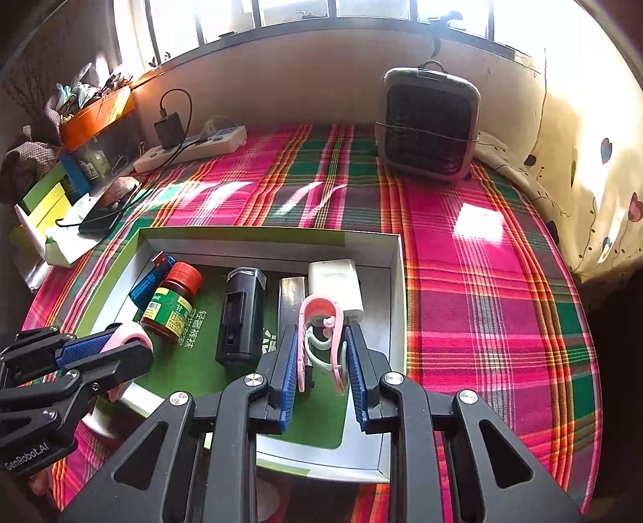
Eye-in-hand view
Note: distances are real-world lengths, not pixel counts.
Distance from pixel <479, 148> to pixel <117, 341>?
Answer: about 479 mm
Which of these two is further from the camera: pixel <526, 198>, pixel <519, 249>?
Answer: pixel <526, 198>
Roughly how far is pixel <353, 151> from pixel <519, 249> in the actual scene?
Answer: about 257 mm
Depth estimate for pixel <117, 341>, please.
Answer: about 96 mm
